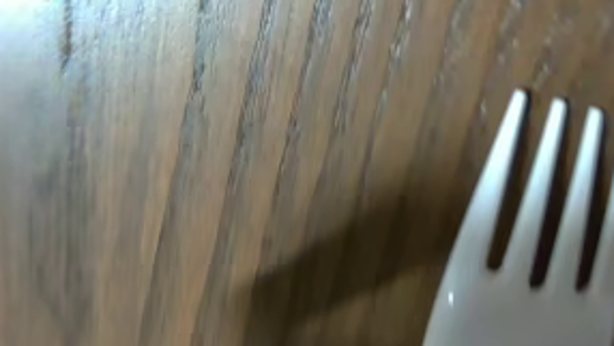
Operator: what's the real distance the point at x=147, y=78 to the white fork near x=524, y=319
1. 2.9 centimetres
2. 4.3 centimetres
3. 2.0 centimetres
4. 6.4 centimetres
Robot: 4. 6.4 centimetres
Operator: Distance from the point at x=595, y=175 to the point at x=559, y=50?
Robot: 1.8 centimetres
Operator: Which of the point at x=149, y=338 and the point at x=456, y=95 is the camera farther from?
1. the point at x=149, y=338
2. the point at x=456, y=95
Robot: 1. the point at x=149, y=338
